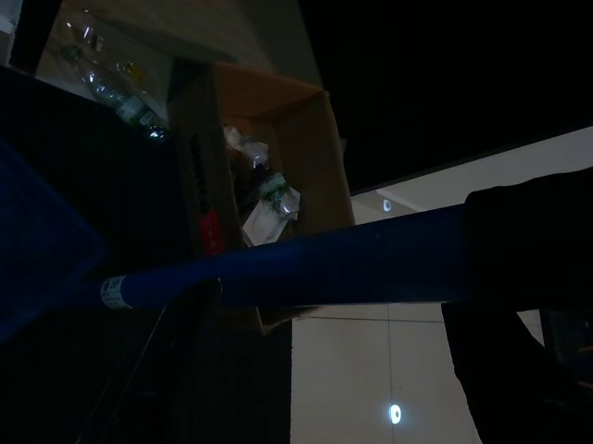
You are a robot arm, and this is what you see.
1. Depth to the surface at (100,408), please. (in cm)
approximately 6.3 centimeters
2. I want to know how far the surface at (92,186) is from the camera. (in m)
approximately 0.521 meters
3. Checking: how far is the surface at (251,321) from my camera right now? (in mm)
approximately 519 millimeters
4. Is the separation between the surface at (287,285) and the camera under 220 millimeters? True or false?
true
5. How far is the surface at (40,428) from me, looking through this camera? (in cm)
approximately 43.4 centimeters
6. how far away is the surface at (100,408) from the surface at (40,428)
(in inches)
approximately 19.8 inches
